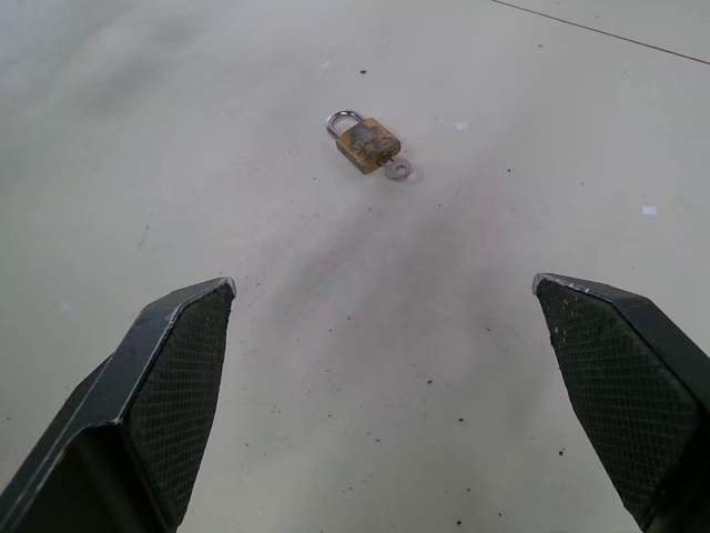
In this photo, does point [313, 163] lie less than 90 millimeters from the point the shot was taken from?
No
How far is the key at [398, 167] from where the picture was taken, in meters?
The depth is 0.199 meters.
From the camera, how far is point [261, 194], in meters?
Its depth is about 0.199 meters.
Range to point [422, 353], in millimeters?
About 154 millimeters from the camera.
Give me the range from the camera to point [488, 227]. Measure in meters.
0.179 meters, roughly.
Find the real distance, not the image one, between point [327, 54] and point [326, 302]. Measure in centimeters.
Roughly 15.1 centimeters in a straight line.
